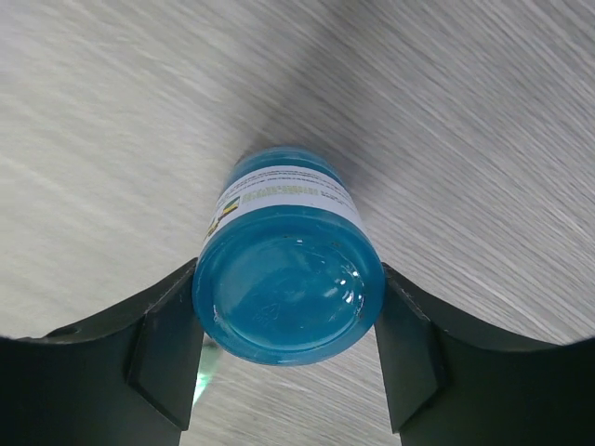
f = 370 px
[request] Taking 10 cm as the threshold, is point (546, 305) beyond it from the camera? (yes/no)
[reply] yes
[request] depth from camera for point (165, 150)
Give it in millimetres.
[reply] around 175 mm
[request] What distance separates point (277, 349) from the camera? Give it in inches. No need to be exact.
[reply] around 5 in
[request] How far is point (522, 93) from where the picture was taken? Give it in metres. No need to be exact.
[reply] around 0.16 m
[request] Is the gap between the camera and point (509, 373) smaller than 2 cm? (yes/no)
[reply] no
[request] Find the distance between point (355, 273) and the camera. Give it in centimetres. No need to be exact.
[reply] around 12 cm
